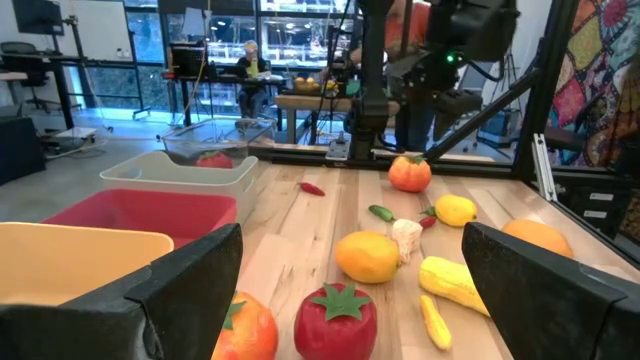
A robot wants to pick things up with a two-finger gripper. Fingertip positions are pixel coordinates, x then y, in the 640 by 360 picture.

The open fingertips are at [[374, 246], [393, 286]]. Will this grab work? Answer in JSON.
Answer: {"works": true}

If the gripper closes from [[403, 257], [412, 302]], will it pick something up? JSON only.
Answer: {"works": false, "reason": "slips"}

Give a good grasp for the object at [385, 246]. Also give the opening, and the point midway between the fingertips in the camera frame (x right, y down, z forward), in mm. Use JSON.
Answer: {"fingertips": [[331, 251], [399, 279]], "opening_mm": 88, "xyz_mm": [46, 93, 370]}

